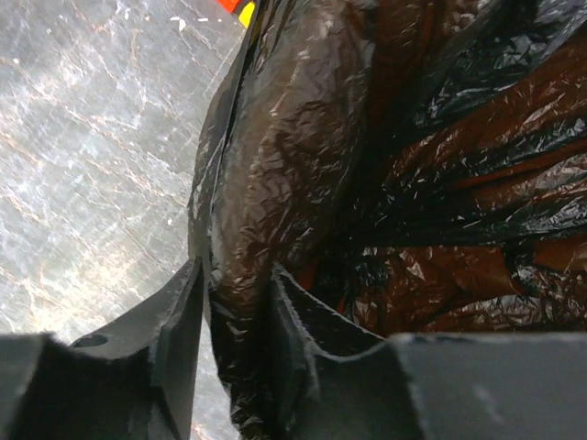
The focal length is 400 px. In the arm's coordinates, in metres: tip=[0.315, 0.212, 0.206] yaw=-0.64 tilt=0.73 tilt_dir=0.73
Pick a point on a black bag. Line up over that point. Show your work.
Black bag: pixel (400, 137)
Spot straight below the gripper: (231, 265)
Error right in the picture ≈ 0.071 m
Error up in the picture ≈ 0.048 m
Picture right, in the arm's axes = (cos(yaw), sin(yaw)) = (cos(-0.64), sin(-0.64)) = (0.802, -0.597)
Picture up, in the arm's axes = (-sin(yaw), cos(yaw)) = (0.597, 0.802)
Move = error right × picture right + error up × picture up = 0.071 × (0.802, -0.597) + 0.048 × (0.597, 0.802) = (0.086, -0.004) m
Goal = tip + move = (0.315, 0.212) + (0.086, -0.004) = (0.401, 0.208) m
Distance to move = √(0.086² + (-0.004)²) = 0.086 m
Lined up before the move (within 0.02 m)? 0.086 ≥ 0.02, so no
